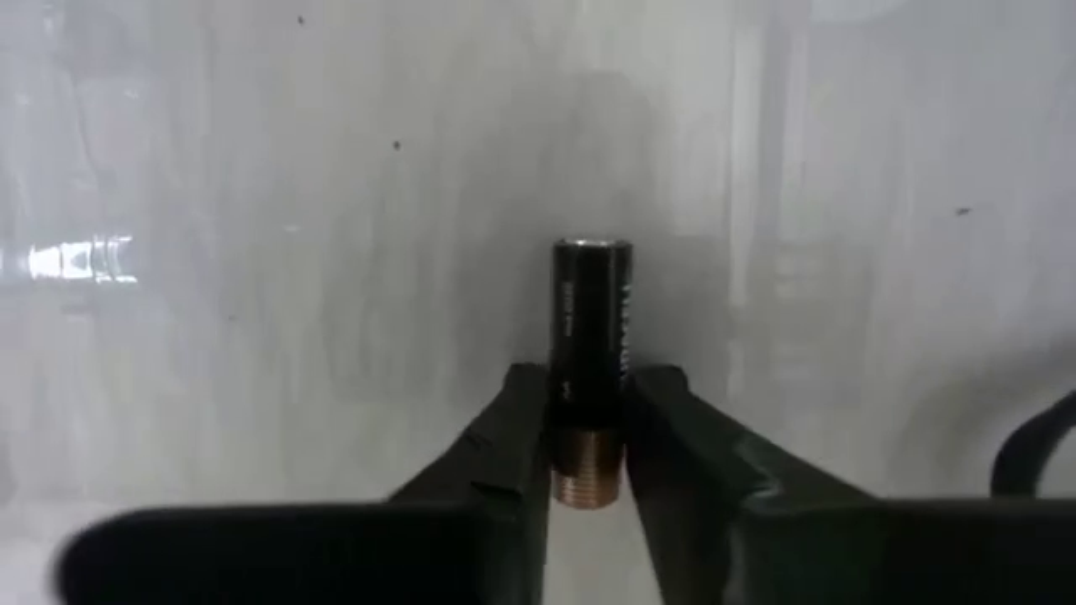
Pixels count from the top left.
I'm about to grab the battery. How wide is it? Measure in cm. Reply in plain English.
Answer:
Probably around 1.3 cm.
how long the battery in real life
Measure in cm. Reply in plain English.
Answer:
I'd say 4.8 cm.
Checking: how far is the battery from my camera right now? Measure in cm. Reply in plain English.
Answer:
Its depth is about 9.5 cm.
